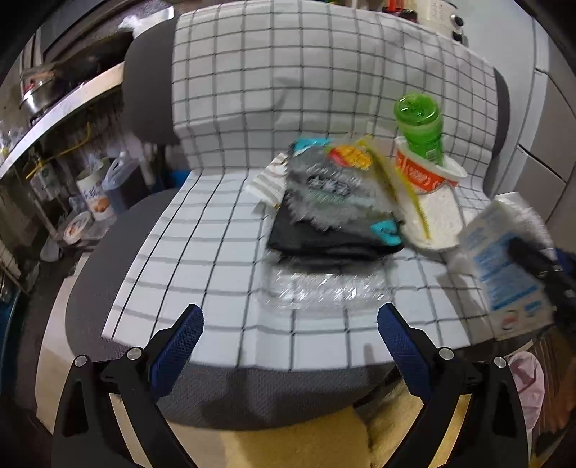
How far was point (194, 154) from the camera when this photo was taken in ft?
1.202

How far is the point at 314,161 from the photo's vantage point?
0.711 feet

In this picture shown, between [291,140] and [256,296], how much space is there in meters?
0.276

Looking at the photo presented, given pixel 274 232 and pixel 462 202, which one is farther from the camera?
pixel 462 202

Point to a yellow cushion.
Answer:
[295,443]

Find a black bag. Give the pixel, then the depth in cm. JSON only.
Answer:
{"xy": [324, 245], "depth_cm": 19.0}

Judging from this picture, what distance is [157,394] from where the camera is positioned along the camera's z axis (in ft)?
0.178

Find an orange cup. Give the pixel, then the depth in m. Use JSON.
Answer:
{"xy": [421, 176], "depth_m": 0.290}

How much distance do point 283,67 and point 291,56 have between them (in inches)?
0.94

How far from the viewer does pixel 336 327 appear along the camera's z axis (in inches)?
7.17

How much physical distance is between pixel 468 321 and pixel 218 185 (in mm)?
423

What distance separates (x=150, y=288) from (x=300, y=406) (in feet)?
0.644

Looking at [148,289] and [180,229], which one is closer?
[148,289]

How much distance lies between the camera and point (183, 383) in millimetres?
148

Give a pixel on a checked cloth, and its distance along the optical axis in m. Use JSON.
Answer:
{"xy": [216, 252], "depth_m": 0.255}

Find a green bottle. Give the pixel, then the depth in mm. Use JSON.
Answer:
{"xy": [419, 126], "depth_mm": 209}

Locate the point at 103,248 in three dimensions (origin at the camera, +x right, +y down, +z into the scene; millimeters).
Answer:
(-283, 4, 248)

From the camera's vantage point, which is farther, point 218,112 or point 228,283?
point 218,112

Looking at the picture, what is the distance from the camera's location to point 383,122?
337mm

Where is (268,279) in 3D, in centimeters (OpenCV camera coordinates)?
(-2.1, 3.4, 22.2)

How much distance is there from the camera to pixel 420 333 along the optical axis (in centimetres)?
7.8

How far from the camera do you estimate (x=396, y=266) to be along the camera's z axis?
0.219 m

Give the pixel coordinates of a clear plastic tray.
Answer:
[324, 292]
